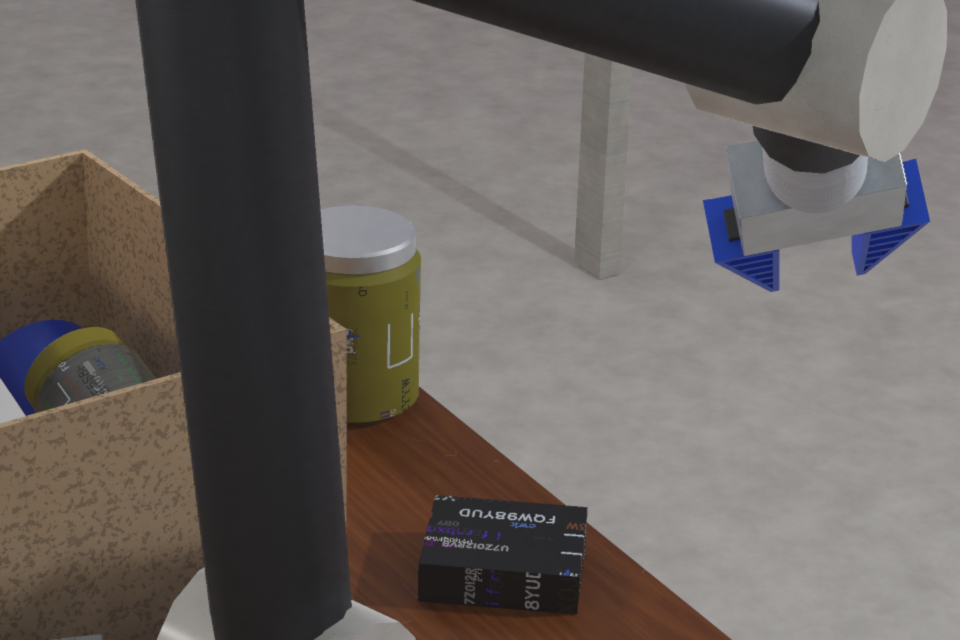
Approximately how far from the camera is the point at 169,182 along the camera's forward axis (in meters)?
0.714

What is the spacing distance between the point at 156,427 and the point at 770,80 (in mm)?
418

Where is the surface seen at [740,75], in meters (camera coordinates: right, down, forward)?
(0.095, -0.090, 0.794)

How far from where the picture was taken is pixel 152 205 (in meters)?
1.283

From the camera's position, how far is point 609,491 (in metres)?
2.663

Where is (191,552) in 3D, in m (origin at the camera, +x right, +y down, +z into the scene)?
(-0.150, 0.121, 1.131)

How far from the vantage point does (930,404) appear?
289.0 centimetres

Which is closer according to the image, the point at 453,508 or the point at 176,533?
the point at 176,533

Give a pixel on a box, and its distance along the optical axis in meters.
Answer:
(503, 554), 1.210 meters

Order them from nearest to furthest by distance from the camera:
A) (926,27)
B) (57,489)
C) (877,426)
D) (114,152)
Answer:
(926,27) → (57,489) → (877,426) → (114,152)

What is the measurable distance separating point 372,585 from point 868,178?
1.349 ft

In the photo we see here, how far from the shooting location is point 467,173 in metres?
3.574

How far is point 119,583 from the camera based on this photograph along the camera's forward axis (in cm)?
111.0

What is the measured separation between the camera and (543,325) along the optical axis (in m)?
3.072

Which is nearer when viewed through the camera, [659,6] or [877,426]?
[659,6]

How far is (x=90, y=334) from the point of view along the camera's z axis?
1201mm

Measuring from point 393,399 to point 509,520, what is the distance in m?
0.174

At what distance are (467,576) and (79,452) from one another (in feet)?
0.809
